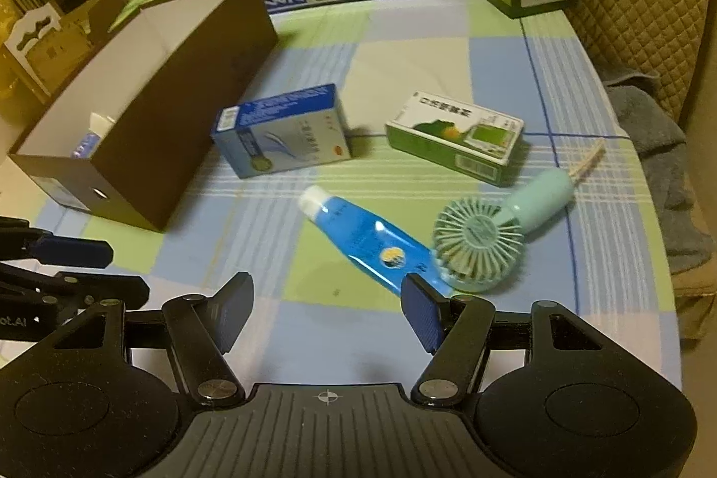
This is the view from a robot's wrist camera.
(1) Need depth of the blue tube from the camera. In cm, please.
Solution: Approx. 28.9 centimeters
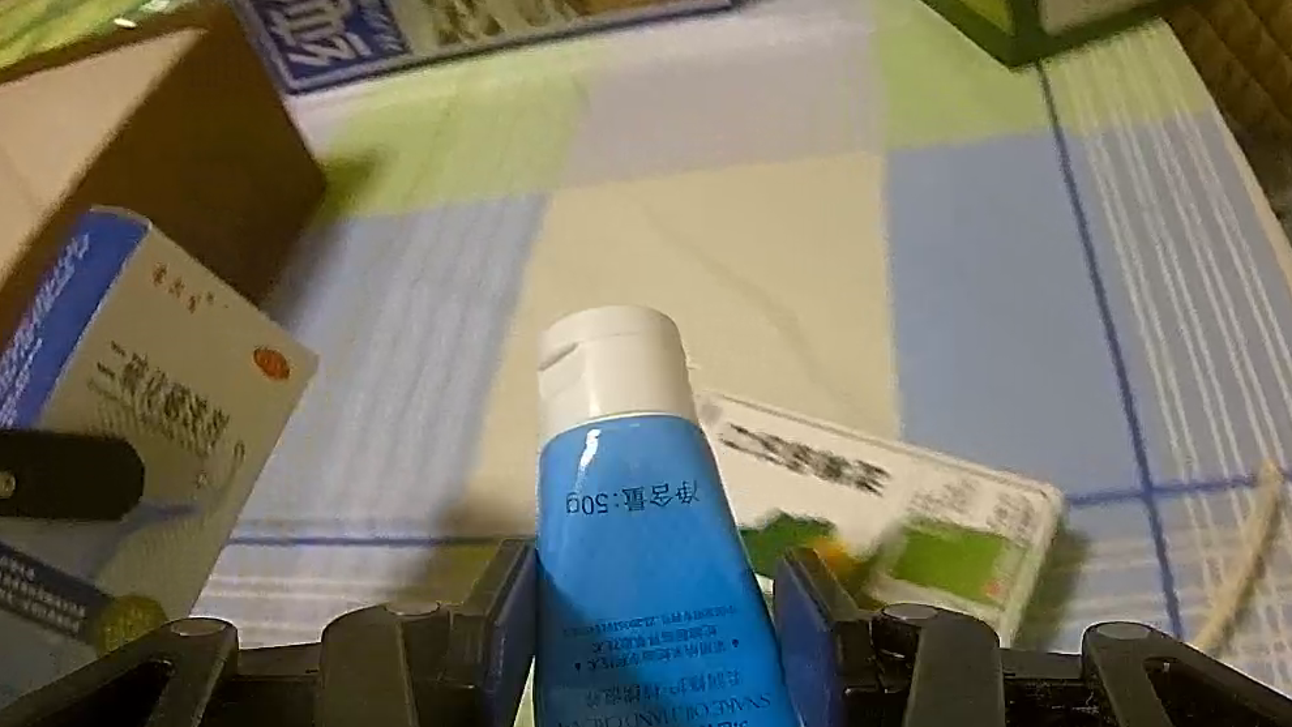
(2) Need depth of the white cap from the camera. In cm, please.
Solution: Approx. 15.4 centimeters
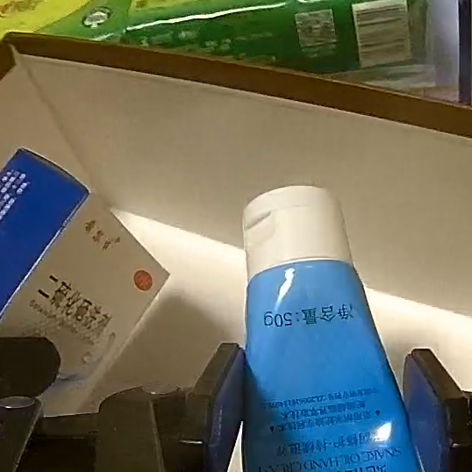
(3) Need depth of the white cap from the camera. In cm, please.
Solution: Approx. 15.4 centimeters
